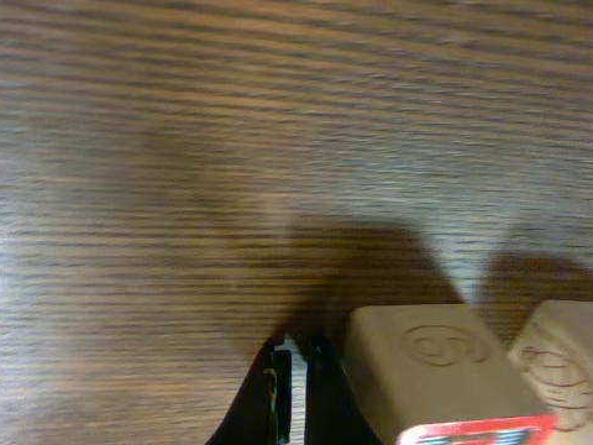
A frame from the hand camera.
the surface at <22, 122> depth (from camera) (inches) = 2.5
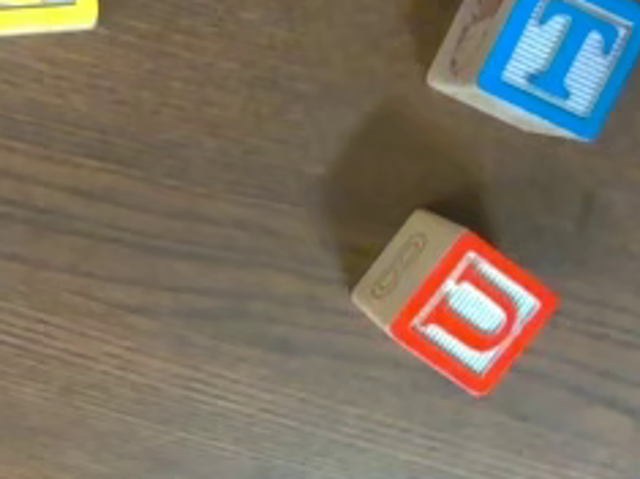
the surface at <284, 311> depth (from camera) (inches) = 9.3
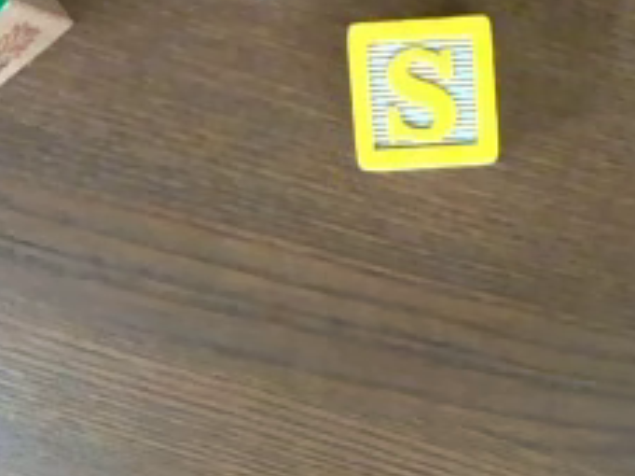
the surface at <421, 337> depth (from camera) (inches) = 9.0
